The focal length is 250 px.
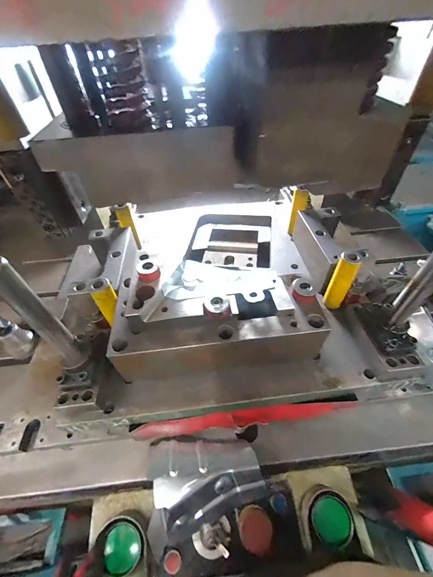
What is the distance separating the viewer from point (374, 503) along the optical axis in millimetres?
517

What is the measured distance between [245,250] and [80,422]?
24.89 inches

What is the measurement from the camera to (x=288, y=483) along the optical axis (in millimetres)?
497

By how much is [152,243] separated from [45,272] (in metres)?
0.565

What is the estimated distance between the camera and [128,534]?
486 mm

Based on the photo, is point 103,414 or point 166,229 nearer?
point 103,414

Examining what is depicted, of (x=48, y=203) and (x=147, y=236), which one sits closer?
(x=48, y=203)

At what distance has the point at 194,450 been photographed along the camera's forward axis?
47.5 centimetres

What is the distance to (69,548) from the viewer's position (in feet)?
2.463

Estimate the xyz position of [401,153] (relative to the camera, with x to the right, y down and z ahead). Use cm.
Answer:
(31.8, -23.3, 43.4)

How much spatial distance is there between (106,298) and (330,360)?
0.454m

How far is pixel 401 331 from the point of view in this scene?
446 mm

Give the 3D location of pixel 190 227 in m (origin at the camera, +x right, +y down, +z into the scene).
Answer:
(-0.086, -0.204, 0.838)

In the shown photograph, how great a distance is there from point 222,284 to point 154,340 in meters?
0.164

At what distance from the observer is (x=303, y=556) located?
43.1 cm

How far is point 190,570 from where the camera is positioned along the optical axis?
434 mm

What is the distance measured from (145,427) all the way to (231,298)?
31.2 centimetres

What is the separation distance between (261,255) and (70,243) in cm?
76.5

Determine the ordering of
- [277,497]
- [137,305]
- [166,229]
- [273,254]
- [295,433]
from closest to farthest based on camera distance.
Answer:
[137,305] → [277,497] → [295,433] → [273,254] → [166,229]

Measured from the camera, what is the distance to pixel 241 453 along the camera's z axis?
48.0cm

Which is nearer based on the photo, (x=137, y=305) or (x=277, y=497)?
(x=137, y=305)

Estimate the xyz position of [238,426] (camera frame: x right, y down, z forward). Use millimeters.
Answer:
(43, 267, 488)

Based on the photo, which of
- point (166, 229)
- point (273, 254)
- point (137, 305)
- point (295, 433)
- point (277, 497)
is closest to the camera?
point (137, 305)
